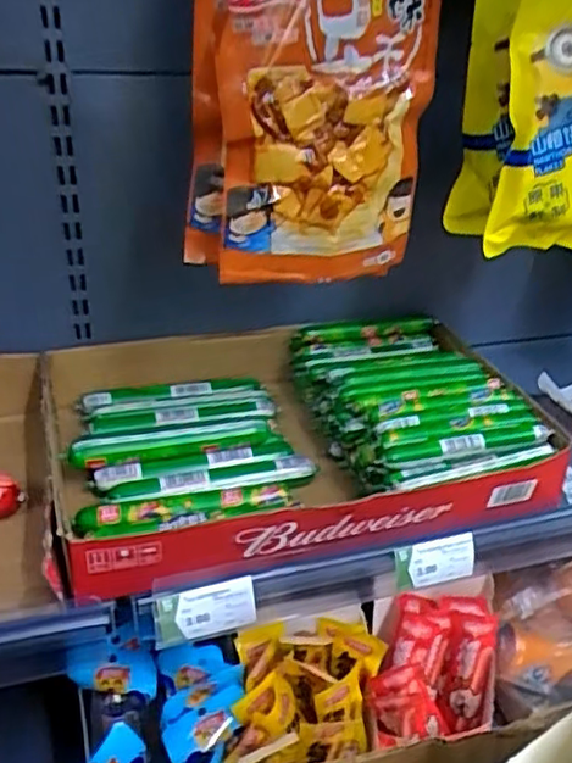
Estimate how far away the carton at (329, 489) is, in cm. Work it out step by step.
Edges: (55, 516), (567, 432)
True span ≈ 47.0 cm
Span in pixels = √((567 - 55)² + (516 - 432)²) = 519 px
Focal length ≈ 770 px
Distance = focal length × true span / span in pixels = 770 × 47.0 / 519 = 69.7 cm
